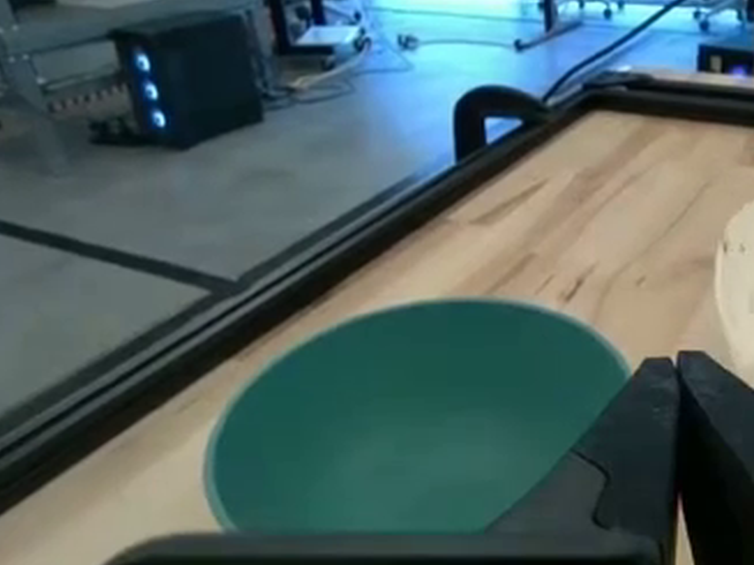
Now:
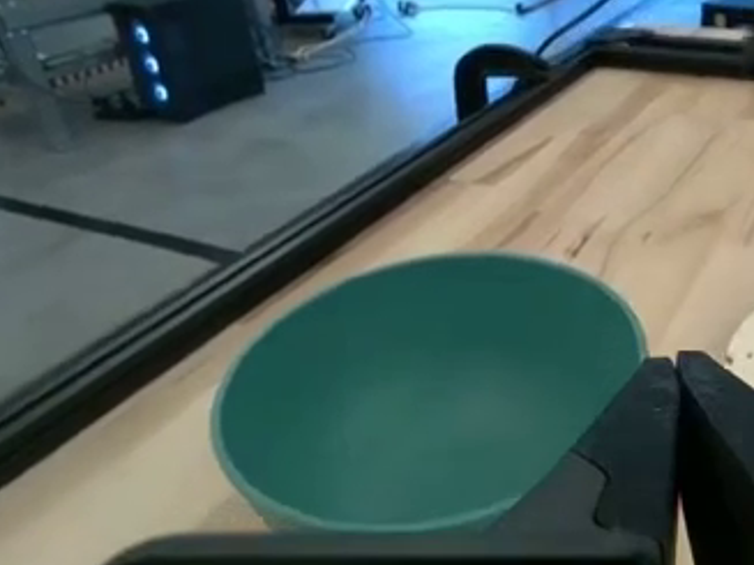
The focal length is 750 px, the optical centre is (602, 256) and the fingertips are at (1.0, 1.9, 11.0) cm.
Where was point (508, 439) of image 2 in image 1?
[494, 481]
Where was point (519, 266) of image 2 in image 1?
[513, 311]
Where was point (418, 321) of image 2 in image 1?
[413, 364]
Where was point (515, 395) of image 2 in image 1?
[505, 440]
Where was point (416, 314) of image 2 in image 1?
[411, 357]
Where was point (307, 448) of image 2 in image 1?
[302, 487]
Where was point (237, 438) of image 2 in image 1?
[231, 476]
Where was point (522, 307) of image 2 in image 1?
[515, 353]
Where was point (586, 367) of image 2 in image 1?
[574, 413]
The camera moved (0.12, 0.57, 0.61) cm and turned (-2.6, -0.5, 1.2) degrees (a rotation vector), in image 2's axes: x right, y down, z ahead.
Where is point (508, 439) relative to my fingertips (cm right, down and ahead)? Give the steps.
Same point in image 1: (494, 481)
Lens distortion: small
Without the rotation = (494, 481) rotated by (2.6, 0.5, -1.2) degrees = (506, 446)
Shift in y = 446 − 439 = 7 px, too small to triangulate
Depth by eye ≈ 31.1 cm
Right of the camera = (x − centre x) × depth / focal length = (508 − 602) × 31.1 / 750 = -3.9 cm
Down from the camera = (y − centre y) × depth / focal length = (439 − 256) × 31.1 / 750 = 7.6 cm
From the fingertips = (right, down, depth) − fingertips = (-3.9, 7.6, 31.1) − (1.0, 1.9, 11.0) = (-4.9, 5.7, 20.1) cm
Would the fingertips close on that exact spot? no
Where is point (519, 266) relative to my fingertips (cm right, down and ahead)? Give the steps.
Same point in image 1: (513, 311)
Lens distortion: small
Without the rotation = (513, 311) rotated by (2.6, 0.5, -1.2) degrees = (521, 279)
Shift in y = 279 − 266 = 13 px
Pixels from centre = 279 − 256 = 23 px
Depth = (focal length × move down − pixels from centre × move ahead) / shift = (750 × 0.57 − 23 × 0.61) / 13 = (427.5 − 14.03) / 13 = 413.47 / 13 = 31.8 cm
Right of the camera = (x − centre x) × depth / focal length = (519 − 602) × 31.8 / 750 = -3.5 cm
Down from the camera = (y − centre y) × depth / focal length = (266 − 256) × 31.8 / 750 = 0.4 cm
From the fingertips = (right, down, depth) − fingertips = (-3.5, 0.4, 31.8) − (1.0, 1.9, 11.0) = (-4.5, -1.5, 20.8) cm
Would the fingertips close on that exact spot? no
